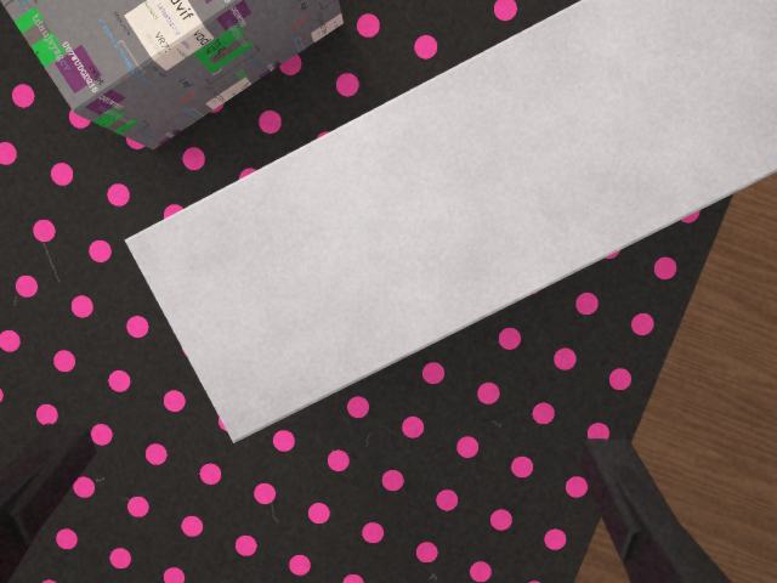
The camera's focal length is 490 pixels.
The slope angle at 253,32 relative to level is 90 degrees.
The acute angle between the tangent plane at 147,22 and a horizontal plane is 0 degrees.
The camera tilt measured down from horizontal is 86 degrees.
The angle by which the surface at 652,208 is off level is 0 degrees.
